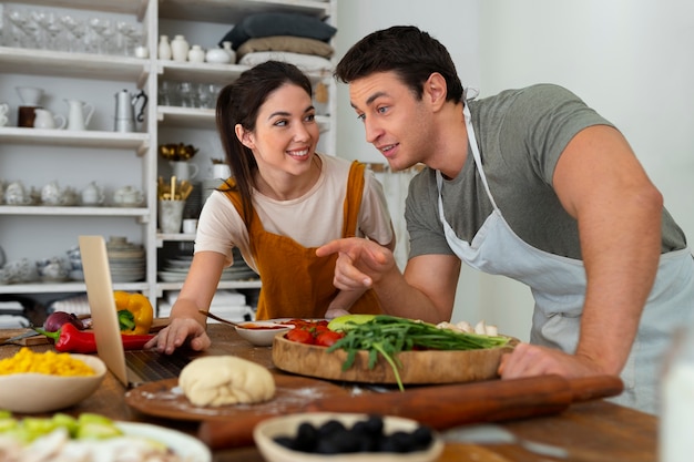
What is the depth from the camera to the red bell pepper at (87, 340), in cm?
169.3
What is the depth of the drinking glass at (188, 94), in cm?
392.2
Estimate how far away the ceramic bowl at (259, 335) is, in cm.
170.1
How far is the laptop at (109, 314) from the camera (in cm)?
136.7
